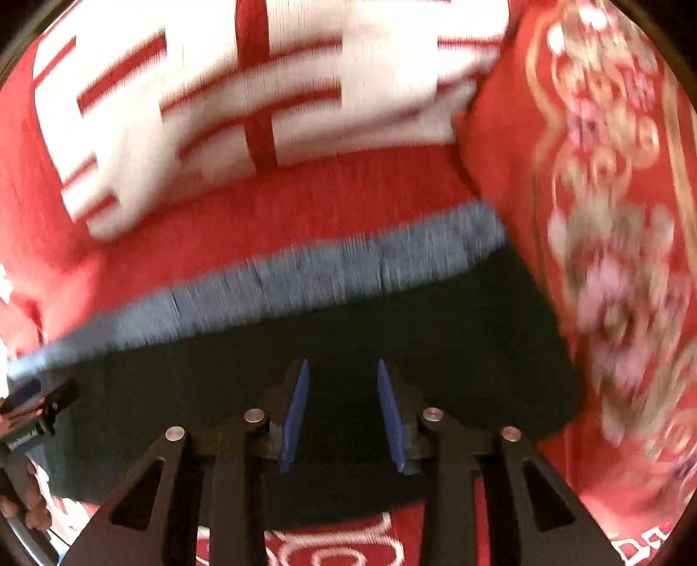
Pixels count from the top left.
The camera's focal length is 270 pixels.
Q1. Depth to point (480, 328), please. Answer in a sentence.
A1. The scene depth at point (480, 328) is 14.1 cm.

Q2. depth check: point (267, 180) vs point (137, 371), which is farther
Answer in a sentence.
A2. Between point (267, 180) and point (137, 371), the more distant from the lens is point (267, 180).

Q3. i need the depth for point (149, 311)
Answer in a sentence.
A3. The distance from the camera to point (149, 311) is 16.2 cm.

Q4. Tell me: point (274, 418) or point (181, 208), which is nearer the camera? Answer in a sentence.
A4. Of point (274, 418) and point (181, 208), the shallower in depth is point (274, 418).

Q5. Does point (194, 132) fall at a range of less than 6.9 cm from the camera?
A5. no

